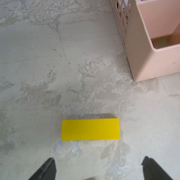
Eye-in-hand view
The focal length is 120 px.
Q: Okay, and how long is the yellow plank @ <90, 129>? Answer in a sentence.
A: I'd say 9.1 cm.
